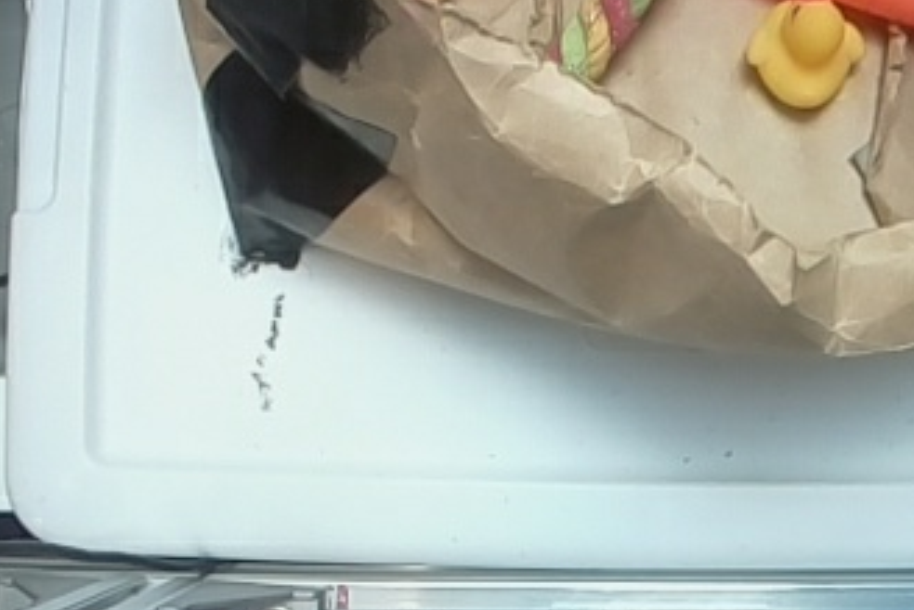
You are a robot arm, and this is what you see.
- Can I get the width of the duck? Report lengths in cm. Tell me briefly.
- From the image, the width of the duck is estimated at 2.8cm.
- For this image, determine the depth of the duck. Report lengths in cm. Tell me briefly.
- The estimated depth of the duck from the camera is 26.3cm.
